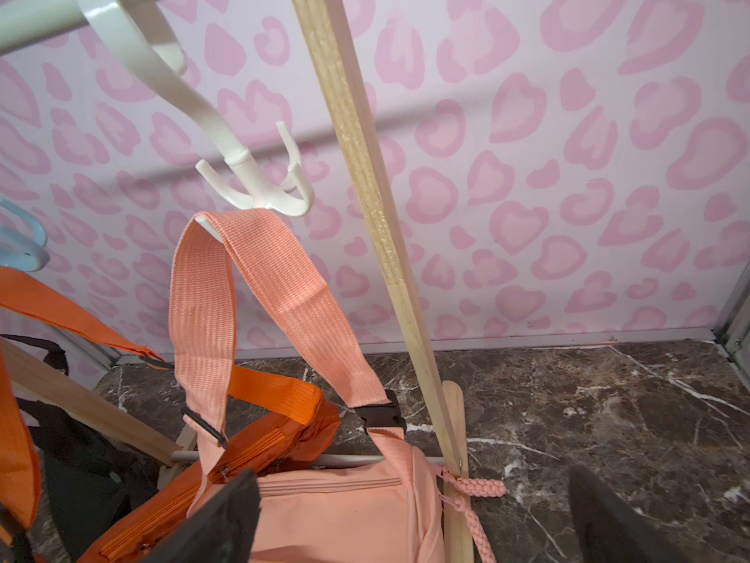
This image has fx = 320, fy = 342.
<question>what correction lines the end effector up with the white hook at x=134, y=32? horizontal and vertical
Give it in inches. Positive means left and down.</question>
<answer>+4.3, -4.5</answer>
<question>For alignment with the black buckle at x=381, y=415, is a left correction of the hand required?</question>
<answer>yes</answer>
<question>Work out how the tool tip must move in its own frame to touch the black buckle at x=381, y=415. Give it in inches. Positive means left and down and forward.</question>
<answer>+1.3, +5.9, +6.0</answer>
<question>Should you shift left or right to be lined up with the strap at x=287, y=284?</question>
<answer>left</answer>
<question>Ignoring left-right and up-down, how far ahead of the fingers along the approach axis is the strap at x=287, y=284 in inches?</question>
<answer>4.6</answer>
